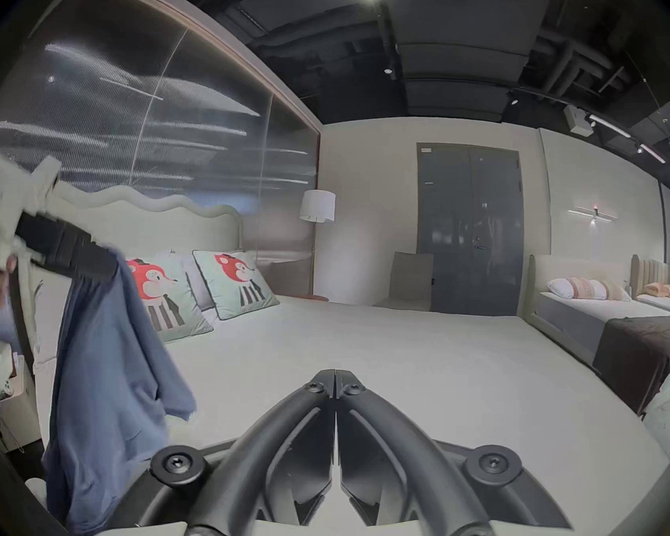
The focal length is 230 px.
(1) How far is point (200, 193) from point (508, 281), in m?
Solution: 3.33 metres
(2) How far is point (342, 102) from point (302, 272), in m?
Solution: 2.63 metres
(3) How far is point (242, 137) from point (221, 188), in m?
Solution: 0.55 metres
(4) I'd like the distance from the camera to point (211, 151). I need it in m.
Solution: 1.36 metres
